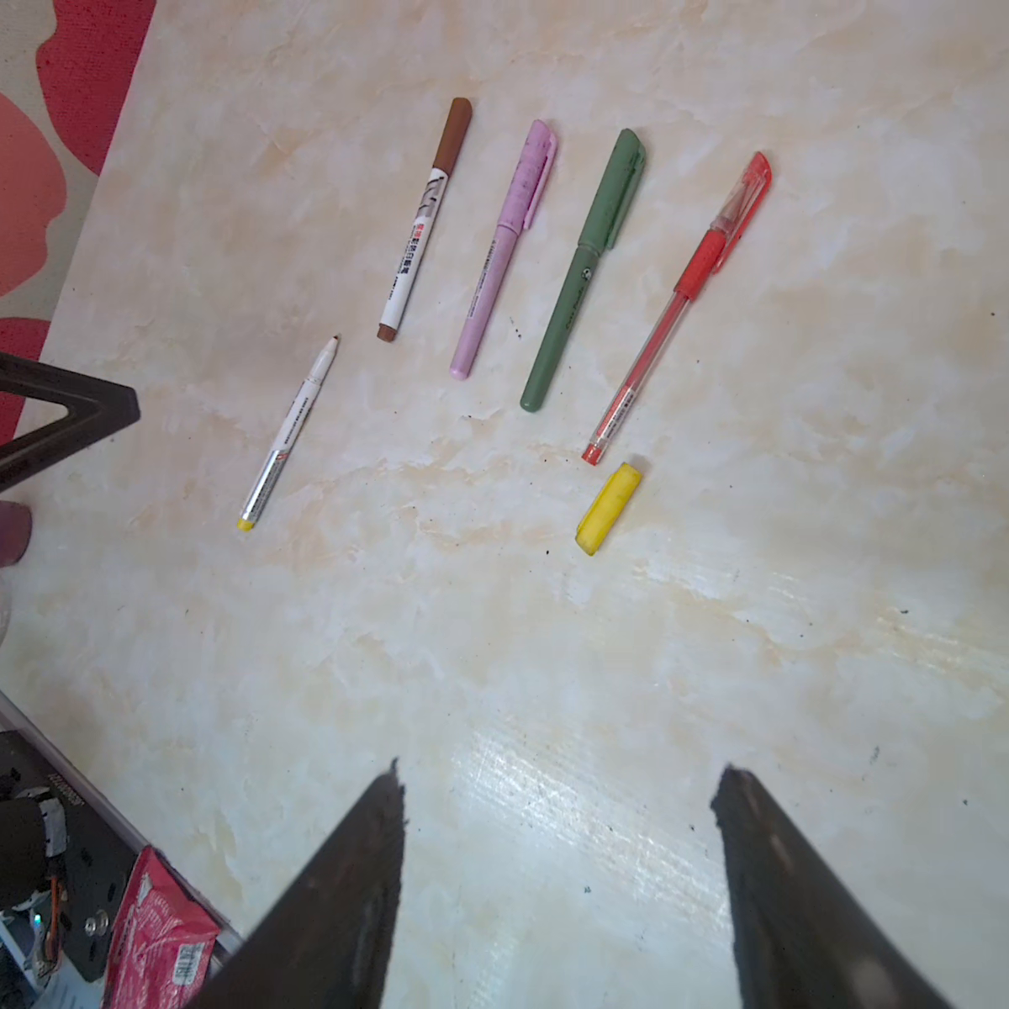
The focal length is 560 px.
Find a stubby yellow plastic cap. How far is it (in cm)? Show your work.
Pixel: (606, 509)
Endpoints: (581, 548), (635, 465)
Size in pixels = √((635 - 581)² + (548 - 465)²) = 99 px
True size ≈ 4.3 cm
Depth = focal length · true size / size in pixels = 560 · 4.3 / 99 = 24.3 cm
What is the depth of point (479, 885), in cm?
26.2
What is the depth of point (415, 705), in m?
0.293
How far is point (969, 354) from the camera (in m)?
0.213
